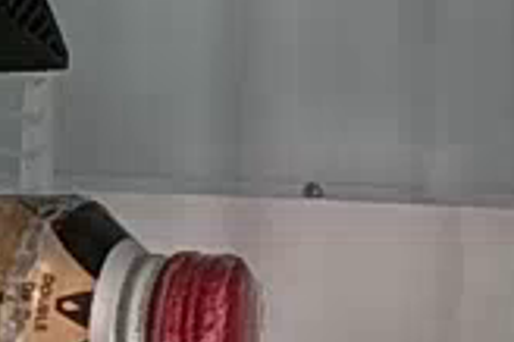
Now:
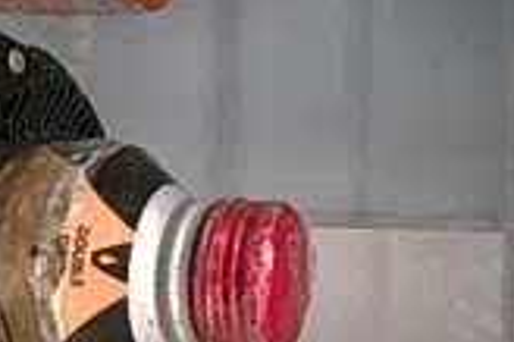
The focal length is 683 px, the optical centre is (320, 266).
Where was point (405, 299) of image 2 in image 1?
[484, 301]
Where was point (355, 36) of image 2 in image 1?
out of view
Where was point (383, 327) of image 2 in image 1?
[453, 338]
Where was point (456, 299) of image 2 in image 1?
out of view
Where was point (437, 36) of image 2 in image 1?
out of view
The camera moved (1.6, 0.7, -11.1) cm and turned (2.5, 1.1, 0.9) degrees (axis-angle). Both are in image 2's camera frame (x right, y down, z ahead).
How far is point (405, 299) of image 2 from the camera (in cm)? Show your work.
Same point in image 1: (484, 301)
Lens distortion: small
Corrected for the turn = (484, 301) rotated by (-2.5, -1.1, -0.9) degrees = (471, 328)
Disparity in x = 471 - 405 = 66 px
Pixels from centre = 471 - 320 = 151 px
Depth = (focal length * move right - pixels from centre * move ahead) / disparity = (683 * 1.6 - 151 * (-11.1)) / 66 = (1092.8 - (-1676.1)) / 66 = 2768.9 / 66 = 42.0 cm
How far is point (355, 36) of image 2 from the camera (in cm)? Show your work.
Same point in image 1: out of view, so can't triangulate
Depth by eye ~ 43.1 cm
